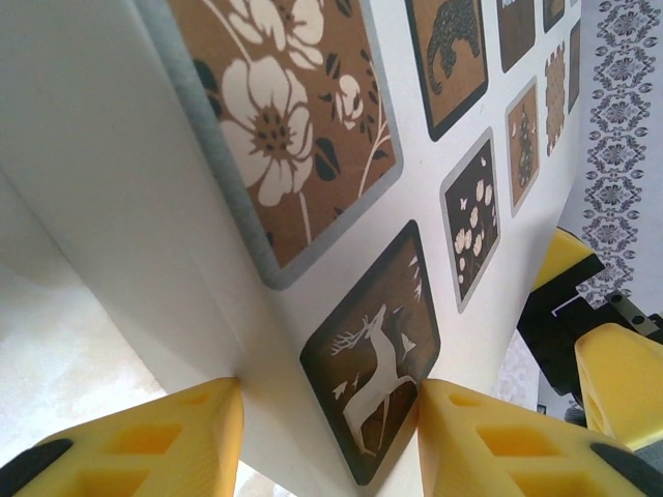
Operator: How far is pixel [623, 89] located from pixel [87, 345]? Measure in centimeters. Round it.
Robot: 73 cm
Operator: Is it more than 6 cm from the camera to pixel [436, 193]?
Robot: yes
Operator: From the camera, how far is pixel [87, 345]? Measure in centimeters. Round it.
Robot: 12 cm
